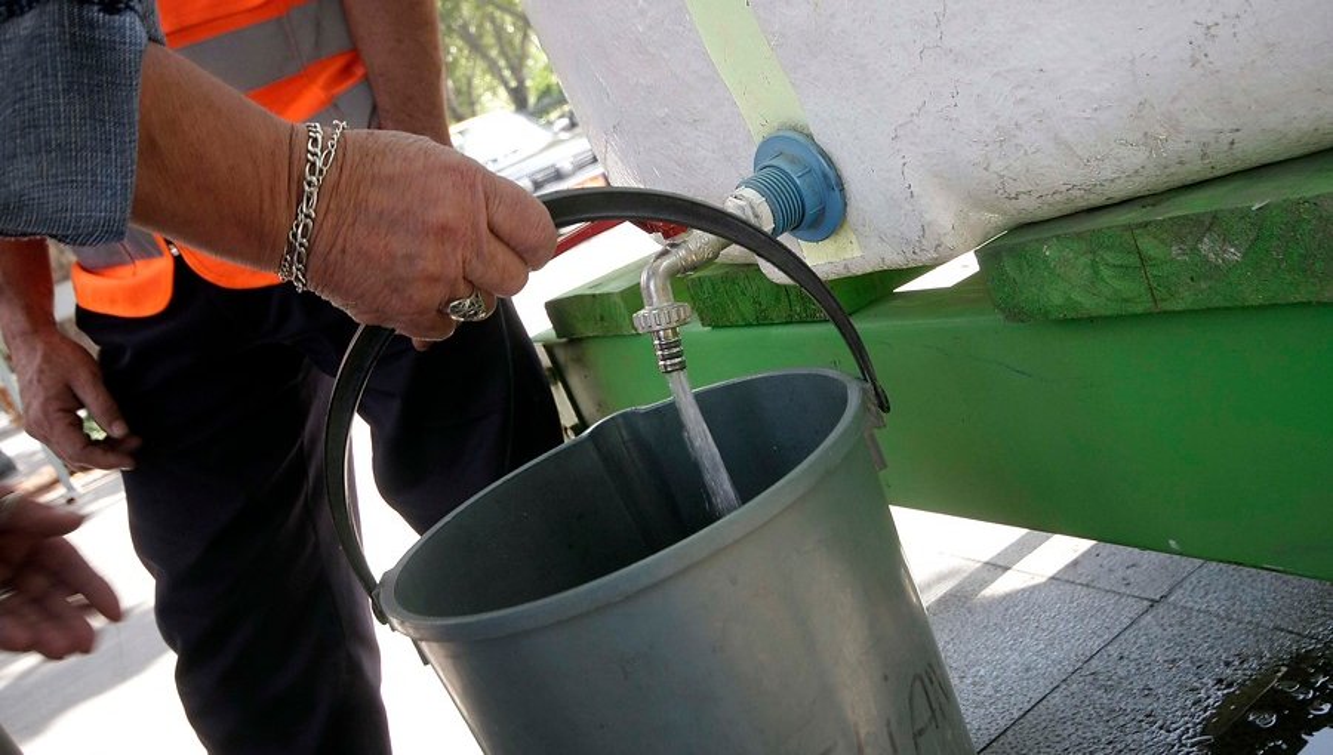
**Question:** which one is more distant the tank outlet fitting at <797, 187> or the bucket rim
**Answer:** The tank outlet fitting sits farther back.

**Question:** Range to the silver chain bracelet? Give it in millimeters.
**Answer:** It's 935 mm away.

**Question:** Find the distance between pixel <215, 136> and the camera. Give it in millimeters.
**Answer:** Roughly 916 mm from the viewpoint.

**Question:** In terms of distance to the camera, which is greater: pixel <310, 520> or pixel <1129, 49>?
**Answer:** pixel <310, 520>

